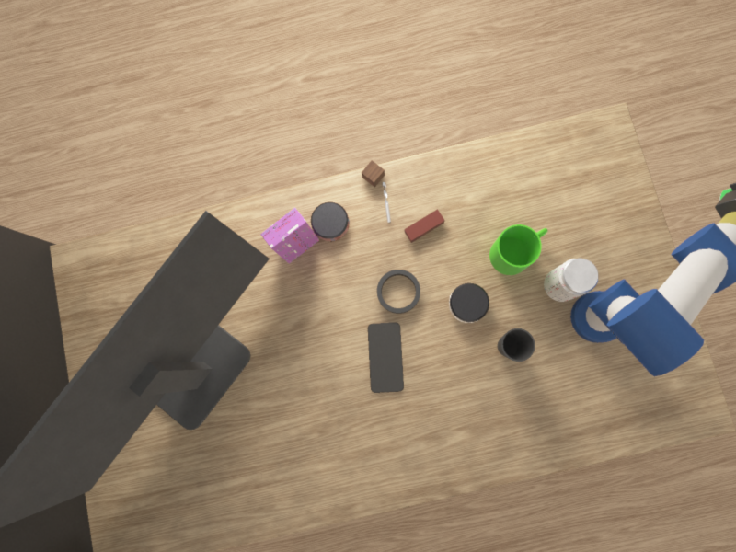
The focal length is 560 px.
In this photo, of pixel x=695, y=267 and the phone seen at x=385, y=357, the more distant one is the phone seen at x=385, y=357.
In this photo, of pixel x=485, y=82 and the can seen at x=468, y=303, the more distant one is pixel x=485, y=82.
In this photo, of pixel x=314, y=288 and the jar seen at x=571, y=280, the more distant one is pixel x=314, y=288.
